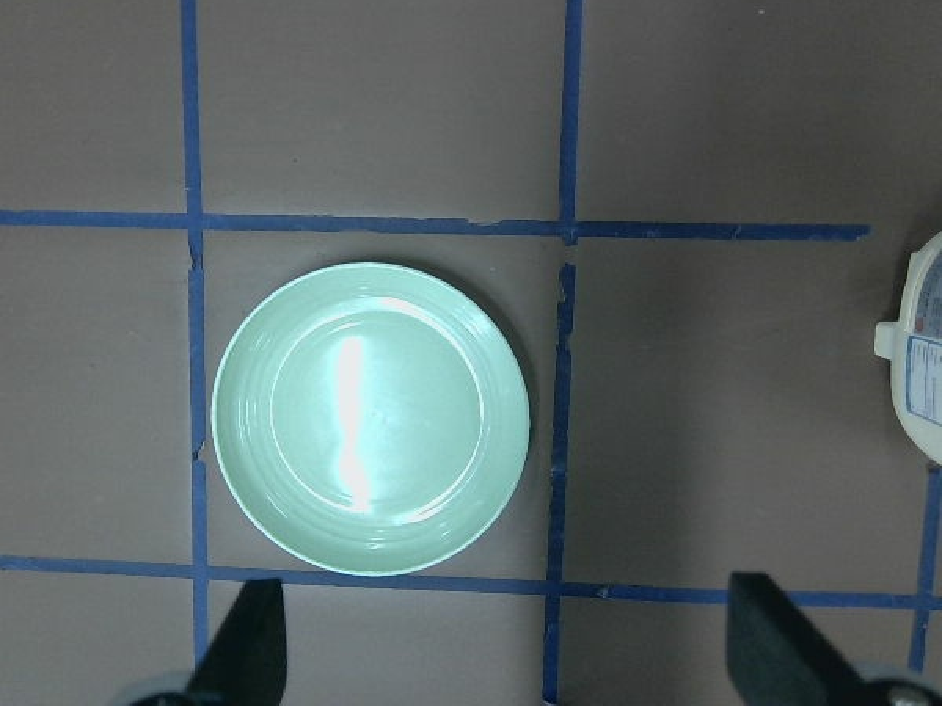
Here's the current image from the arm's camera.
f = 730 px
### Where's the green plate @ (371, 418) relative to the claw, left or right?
Confirmed: left.

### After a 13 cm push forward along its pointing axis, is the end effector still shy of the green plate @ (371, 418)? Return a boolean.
true

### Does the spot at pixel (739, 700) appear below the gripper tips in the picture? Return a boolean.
True.

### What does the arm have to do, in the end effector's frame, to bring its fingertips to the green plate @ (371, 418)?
Shift 6.0 cm to the left, 3.3 cm down and 31.6 cm forward.

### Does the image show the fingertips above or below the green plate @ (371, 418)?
The fingertips appear below the green plate @ (371, 418) in the image.

